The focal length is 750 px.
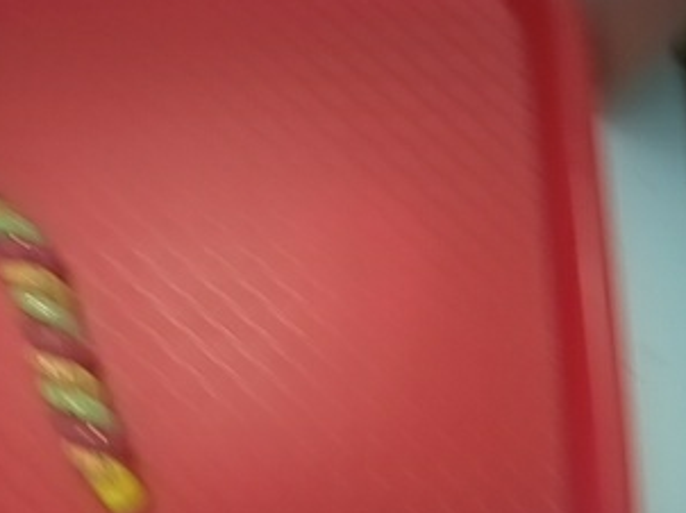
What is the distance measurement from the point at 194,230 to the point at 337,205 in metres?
0.048

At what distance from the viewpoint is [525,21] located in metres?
0.276

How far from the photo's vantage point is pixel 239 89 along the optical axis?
0.845 feet

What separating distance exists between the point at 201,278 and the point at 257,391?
0.041 meters

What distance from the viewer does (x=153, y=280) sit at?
0.238m

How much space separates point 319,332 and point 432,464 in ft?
0.181

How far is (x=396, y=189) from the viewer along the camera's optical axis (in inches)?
10.09

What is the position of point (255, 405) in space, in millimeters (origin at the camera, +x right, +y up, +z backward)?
(-27, -46, -233)

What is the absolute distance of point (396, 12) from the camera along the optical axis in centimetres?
27.2

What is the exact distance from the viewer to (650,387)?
10.09 inches

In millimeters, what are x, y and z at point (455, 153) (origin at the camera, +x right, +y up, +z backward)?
(38, 35, -262)

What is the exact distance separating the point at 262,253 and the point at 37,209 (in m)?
0.075

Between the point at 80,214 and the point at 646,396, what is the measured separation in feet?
0.645

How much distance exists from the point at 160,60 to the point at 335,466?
0.147 metres

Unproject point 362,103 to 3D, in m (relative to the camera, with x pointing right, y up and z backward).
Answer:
(0.007, 0.052, -0.262)

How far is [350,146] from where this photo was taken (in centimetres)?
25.8

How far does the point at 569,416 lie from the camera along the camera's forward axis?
244mm

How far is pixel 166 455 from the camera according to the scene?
0.738ft
